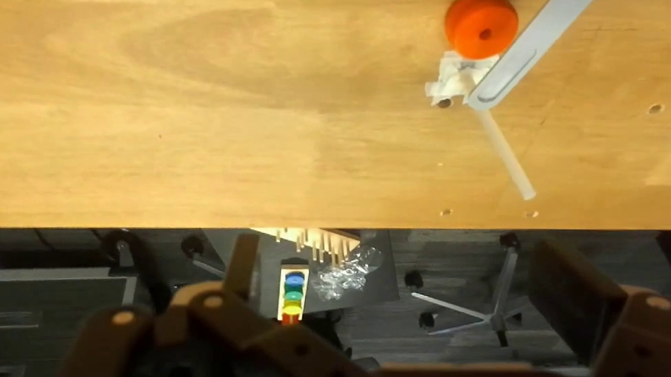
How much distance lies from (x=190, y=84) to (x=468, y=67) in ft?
0.599

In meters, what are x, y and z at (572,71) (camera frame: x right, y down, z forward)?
(0.158, -0.078, 0.353)

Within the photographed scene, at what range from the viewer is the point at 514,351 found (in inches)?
98.24

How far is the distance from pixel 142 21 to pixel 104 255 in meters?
1.458

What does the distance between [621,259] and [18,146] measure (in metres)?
2.159

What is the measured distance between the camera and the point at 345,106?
0.356 metres

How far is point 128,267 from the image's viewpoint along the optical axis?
4.948ft

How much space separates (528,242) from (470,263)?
0.742ft

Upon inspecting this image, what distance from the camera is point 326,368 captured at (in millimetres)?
86

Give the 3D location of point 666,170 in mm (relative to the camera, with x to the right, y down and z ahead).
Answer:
(277, -15, 446)

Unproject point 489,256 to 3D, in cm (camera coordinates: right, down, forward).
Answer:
(57.2, 25.7, 193.2)

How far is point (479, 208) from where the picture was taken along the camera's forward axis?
462 mm

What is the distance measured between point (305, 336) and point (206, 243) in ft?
5.419

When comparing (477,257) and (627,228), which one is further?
(477,257)

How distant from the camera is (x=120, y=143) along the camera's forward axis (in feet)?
1.180

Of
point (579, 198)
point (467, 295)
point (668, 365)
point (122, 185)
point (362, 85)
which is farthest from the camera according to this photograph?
point (467, 295)

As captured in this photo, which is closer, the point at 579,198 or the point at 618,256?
the point at 579,198

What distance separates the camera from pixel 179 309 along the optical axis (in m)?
0.116

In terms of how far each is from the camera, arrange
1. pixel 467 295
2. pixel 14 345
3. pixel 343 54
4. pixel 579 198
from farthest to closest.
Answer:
pixel 467 295
pixel 14 345
pixel 579 198
pixel 343 54

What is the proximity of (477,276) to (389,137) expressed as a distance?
177.0cm

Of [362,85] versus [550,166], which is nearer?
[362,85]

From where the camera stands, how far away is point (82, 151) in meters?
0.363

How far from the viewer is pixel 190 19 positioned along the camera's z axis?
0.292 m
